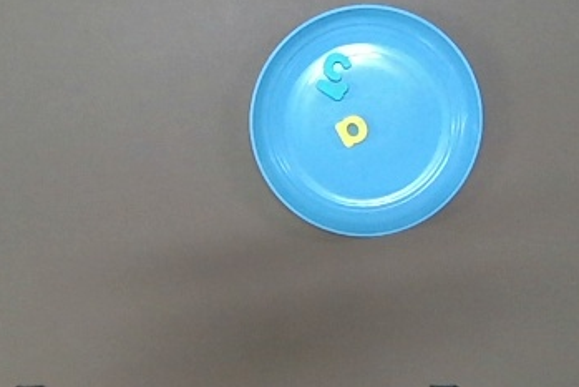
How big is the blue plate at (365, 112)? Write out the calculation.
Real size ≈ 19.7 cm
Opposite edges: (284, 203), (448, 38)
Size in the image = √((448 − 284)² + (203 − 38)²) = 233 px
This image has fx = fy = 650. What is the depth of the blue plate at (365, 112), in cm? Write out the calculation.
Depth = focal length × real size ÷ size in the image = 650 × 19.7 ÷ 233 = 55.0 cm
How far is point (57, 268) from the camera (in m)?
0.599
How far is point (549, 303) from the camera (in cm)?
58.5
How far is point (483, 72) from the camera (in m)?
0.563
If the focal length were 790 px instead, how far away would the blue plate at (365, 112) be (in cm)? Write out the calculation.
Depth = focal length × real size ÷ size in the image = 790 × 19.7 ÷ 233 = 66.8 cm
